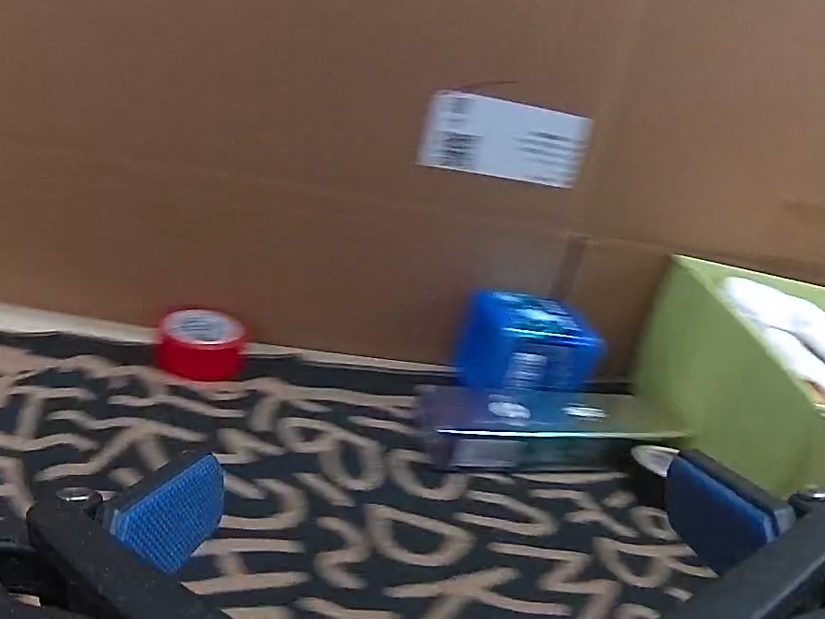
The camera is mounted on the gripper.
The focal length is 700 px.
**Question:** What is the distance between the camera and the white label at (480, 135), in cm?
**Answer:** about 34.1 centimetres

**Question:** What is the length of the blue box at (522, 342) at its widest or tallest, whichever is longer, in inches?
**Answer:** about 3.0 inches

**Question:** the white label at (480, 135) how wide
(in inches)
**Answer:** about 1.6 inches

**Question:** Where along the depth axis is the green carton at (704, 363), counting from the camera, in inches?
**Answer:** about 14.0 inches

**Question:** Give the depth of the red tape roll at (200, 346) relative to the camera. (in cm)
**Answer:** about 31.8 centimetres

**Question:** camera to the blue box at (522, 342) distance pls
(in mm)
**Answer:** about 342 millimetres

